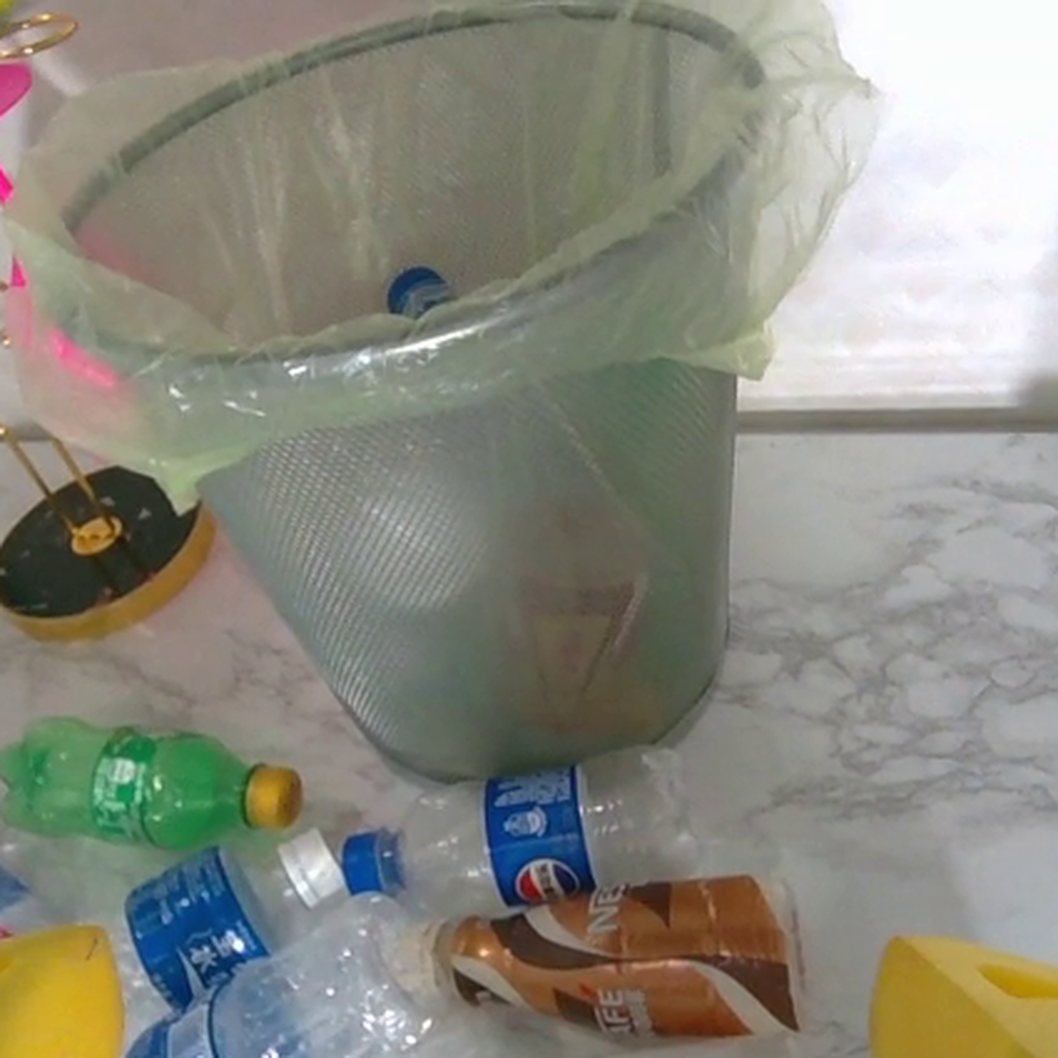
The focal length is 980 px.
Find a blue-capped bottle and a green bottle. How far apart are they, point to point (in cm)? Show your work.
Blue-capped bottle: pixel (499, 845), depth ≈ 41.3 cm
Green bottle: pixel (173, 790), depth ≈ 46.8 cm
Offset in the image plane ≈ 15.6 cm
Depth offset = 46.8 − 41.3 = 5.5 cm
Total distance = √(offset in the image plane² + depth offset²) = √(15.6² + 5.5²) = 16.5 cm
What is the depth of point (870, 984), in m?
0.397
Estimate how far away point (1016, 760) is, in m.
0.446
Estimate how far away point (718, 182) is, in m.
0.278
